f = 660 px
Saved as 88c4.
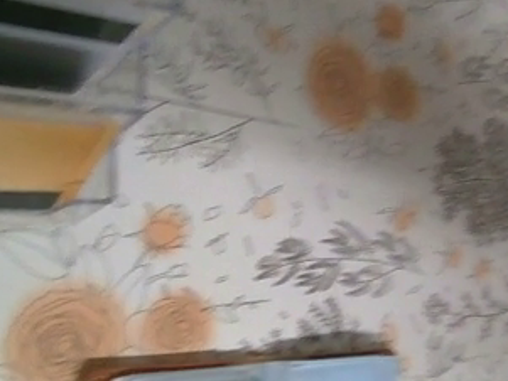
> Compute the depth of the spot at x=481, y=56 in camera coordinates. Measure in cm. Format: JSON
{"answer_cm": 40.0}
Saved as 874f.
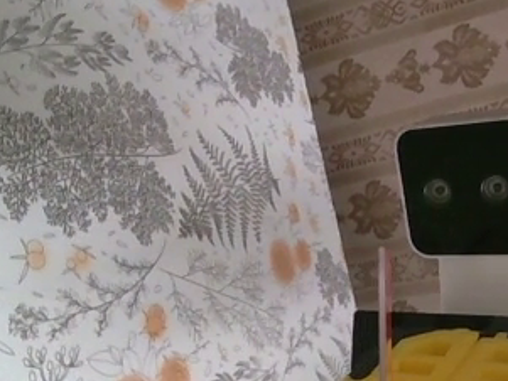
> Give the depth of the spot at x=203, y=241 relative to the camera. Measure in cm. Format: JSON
{"answer_cm": 48.1}
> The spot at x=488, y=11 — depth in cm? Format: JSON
{"answer_cm": 66.5}
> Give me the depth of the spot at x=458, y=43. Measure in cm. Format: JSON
{"answer_cm": 68.3}
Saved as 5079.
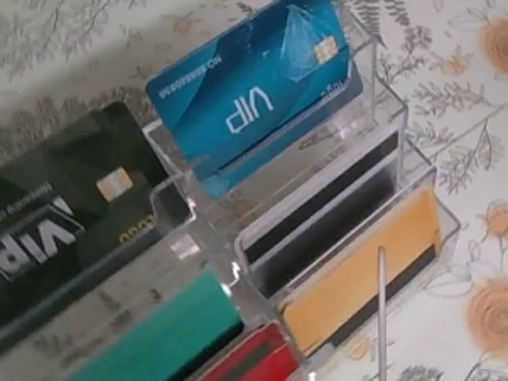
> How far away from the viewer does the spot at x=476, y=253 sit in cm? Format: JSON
{"answer_cm": 32.9}
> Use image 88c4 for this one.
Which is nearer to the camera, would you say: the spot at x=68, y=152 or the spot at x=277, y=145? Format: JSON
{"answer": "spot at x=68, y=152"}
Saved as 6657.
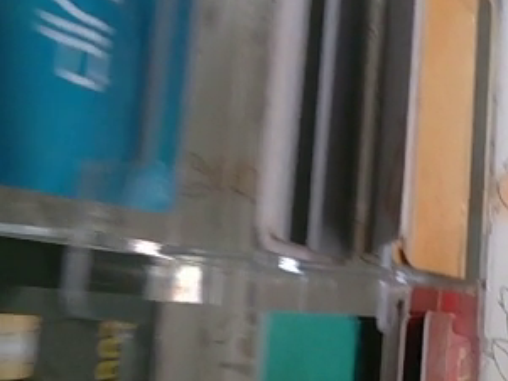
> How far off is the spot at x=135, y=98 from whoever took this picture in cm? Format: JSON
{"answer_cm": 13.3}
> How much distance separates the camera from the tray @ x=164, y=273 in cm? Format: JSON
{"answer_cm": 13.5}
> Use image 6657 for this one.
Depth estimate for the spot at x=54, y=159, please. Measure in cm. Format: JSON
{"answer_cm": 12.2}
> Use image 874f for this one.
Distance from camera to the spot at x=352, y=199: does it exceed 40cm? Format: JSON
{"answer": true}
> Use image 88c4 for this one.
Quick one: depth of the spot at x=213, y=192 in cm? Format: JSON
{"answer_cm": 27.8}
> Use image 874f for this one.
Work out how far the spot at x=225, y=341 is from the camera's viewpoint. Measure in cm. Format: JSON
{"answer_cm": 47.5}
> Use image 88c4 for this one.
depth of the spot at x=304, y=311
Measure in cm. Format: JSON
{"answer_cm": 29.9}
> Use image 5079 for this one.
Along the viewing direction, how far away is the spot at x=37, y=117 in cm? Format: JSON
{"answer_cm": 37.3}
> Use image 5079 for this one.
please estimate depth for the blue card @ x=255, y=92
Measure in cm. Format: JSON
{"answer_cm": 26.7}
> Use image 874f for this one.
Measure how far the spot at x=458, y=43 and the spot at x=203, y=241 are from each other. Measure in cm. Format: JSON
{"answer_cm": 37.7}
